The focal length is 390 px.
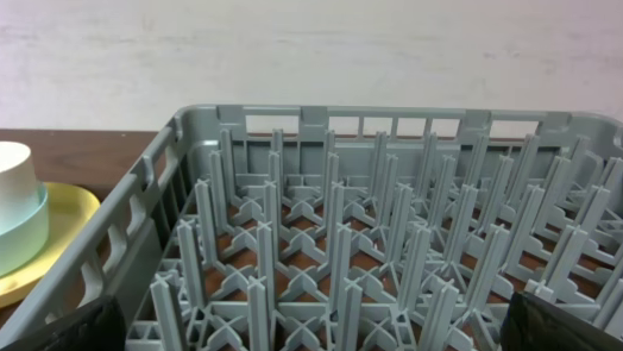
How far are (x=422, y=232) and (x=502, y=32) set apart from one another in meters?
0.407

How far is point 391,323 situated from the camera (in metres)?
0.283

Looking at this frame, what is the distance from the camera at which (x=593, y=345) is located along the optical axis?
0.219 feet

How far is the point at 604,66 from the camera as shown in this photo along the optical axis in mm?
562

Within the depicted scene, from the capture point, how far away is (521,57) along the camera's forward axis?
0.557 m

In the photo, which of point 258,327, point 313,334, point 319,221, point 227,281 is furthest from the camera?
point 319,221

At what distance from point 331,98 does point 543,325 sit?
52.7 cm

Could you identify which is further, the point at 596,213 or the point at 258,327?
the point at 596,213

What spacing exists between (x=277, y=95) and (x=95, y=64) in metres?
0.267

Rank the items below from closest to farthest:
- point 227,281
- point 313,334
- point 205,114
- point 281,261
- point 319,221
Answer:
point 313,334
point 227,281
point 281,261
point 319,221
point 205,114

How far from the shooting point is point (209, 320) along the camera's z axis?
276 millimetres

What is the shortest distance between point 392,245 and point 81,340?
0.931ft

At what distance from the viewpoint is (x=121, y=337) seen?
0.094 m

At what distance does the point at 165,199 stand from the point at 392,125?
0.841 feet

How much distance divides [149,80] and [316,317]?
1.462 ft

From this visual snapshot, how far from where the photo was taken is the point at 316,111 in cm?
41.8

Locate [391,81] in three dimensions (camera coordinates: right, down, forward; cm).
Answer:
(11.8, -13.8, 57.2)

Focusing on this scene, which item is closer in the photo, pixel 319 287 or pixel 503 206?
pixel 319 287

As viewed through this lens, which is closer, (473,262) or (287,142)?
(473,262)

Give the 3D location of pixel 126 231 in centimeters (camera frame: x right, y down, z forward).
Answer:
(-13.6, 4.1, 27.9)

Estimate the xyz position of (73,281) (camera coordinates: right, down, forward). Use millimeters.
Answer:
(-131, 58, 208)

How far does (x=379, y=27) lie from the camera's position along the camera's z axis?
0.536 m

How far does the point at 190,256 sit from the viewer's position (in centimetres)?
26.3
